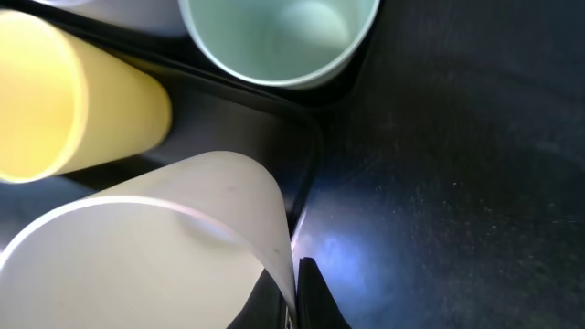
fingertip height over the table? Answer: roughly 9.2 centimeters
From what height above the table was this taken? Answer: roughly 18.4 centimeters
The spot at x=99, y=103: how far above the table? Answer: roughly 6.6 centimeters
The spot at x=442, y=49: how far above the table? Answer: roughly 0.0 centimeters
